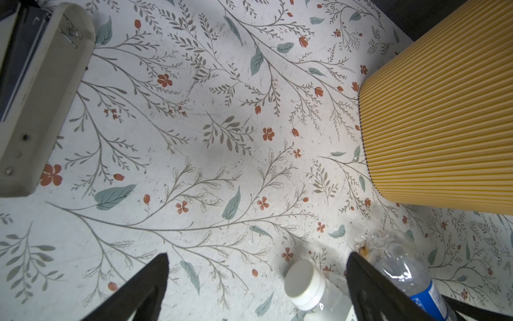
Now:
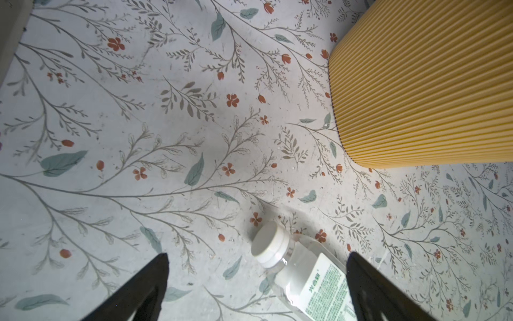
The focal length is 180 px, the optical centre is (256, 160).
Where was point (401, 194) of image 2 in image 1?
[428, 229]
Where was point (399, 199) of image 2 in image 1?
[426, 235]
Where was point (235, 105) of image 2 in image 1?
[270, 139]
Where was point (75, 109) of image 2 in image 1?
[126, 143]
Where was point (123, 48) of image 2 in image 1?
[170, 84]
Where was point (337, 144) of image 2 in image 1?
[366, 178]
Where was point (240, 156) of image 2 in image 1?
[274, 190]
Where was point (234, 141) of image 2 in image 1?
[269, 175]
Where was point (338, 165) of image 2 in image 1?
[367, 199]
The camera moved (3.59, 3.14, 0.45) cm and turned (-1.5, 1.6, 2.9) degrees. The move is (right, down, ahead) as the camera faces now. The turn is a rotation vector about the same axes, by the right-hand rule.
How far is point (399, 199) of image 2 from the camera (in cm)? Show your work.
Same point in image 1: (426, 235)
Lens distortion: small, but non-square pixels can throw off triangulation
Depth ≈ 29.5 cm
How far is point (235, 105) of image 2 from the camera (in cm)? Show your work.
Same point in image 1: (270, 139)
Lens distortion: small
Corrected for the turn = (270, 139) rotated by (1.5, -1.6, -2.9) degrees = (264, 134)
Disparity in x = 264 - 235 = 29 px
Pixels from centre = 264 - 256 = 8 px
Depth = (focal length · move right - pixels from centre · move ahead) / disparity = (180 · 3.59 - 8 · 0.45) / 29 = (646.2 - 3.6) / 29 = 642.6 / 29 = 22.2 cm
